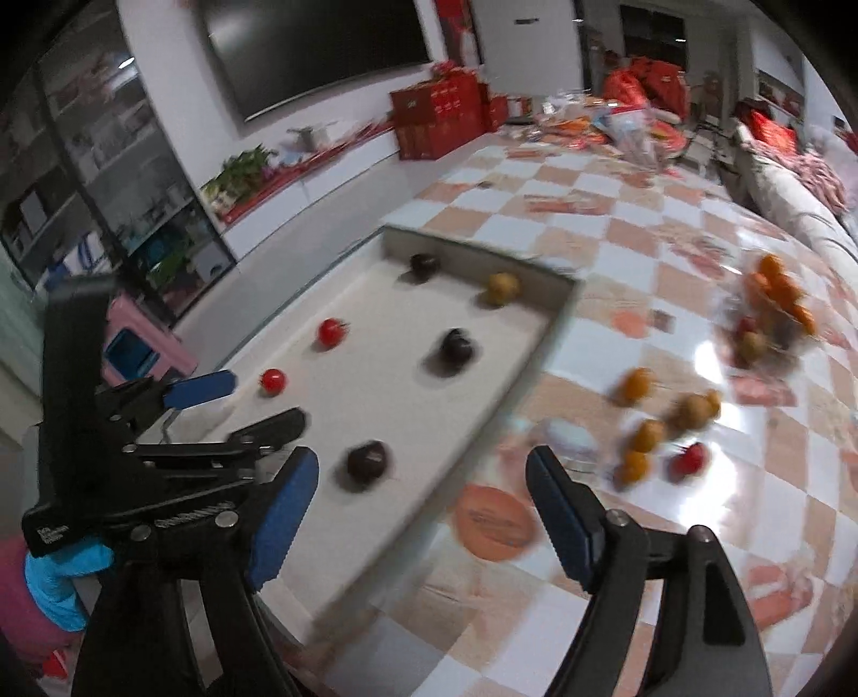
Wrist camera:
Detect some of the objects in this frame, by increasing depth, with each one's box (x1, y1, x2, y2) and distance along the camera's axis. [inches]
1. red cherry tomato: [674, 442, 708, 476], 5.6 in
2. small orange fruit: [619, 450, 650, 484], 6.0 in
3. dark purple round fruit: [346, 440, 390, 486], 6.9 in
4. small orange fruit: [622, 368, 654, 404], 7.1 in
5. dark purple round fruit: [440, 328, 476, 370], 8.5 in
6. red cherry tomato: [259, 368, 287, 396], 9.4 in
7. white shallow box: [170, 227, 578, 645], 9.8 in
8. red cherry tomato: [317, 318, 348, 349], 10.0 in
9. dark purple round fruit: [410, 253, 440, 283], 11.3 in
10. clear plastic bag: [607, 107, 660, 171], 21.5 in
11. red gift box: [390, 80, 454, 126], 64.1 in
12. red gift box: [460, 106, 485, 143], 81.4 in
13. red gift box: [483, 96, 508, 132], 84.8 in

